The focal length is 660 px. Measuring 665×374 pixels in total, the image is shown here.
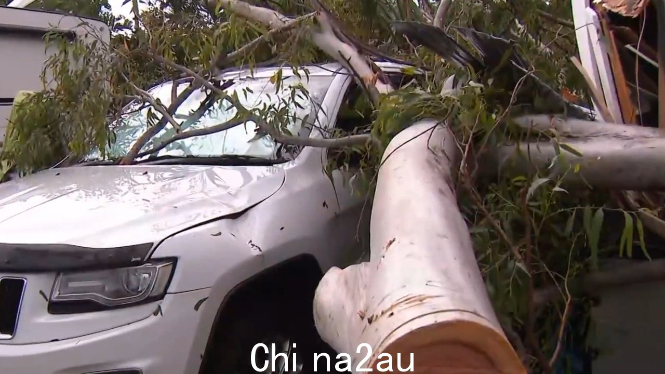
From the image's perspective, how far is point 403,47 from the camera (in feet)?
13.8

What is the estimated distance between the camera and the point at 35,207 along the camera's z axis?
2744mm

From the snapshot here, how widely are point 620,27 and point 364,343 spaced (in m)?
1.79

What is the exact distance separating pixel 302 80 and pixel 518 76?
174 cm

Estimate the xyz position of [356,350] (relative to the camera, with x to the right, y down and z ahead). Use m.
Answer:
(0.04, 0.29, 1.17)

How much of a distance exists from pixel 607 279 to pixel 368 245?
3.09ft

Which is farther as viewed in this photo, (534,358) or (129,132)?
(129,132)

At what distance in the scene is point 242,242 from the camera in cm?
262

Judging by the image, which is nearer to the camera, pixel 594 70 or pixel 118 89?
pixel 594 70

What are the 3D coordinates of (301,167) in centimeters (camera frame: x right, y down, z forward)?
(-15, -9, 319)

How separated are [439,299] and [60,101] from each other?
12.1ft

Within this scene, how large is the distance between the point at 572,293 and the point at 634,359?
389mm

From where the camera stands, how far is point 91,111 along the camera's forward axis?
12.3 ft

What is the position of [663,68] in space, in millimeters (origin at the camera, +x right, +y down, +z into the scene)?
(1101, -394, 2195)

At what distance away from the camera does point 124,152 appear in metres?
3.71

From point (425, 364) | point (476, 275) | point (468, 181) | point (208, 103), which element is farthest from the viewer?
point (208, 103)

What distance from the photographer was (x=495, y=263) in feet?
6.90

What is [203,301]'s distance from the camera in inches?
96.7

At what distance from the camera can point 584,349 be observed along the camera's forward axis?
2633mm

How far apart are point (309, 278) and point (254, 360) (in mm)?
479

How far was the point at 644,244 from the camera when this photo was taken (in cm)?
208

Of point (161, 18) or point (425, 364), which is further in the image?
point (161, 18)

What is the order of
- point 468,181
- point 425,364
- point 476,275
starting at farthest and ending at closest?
point 468,181, point 476,275, point 425,364
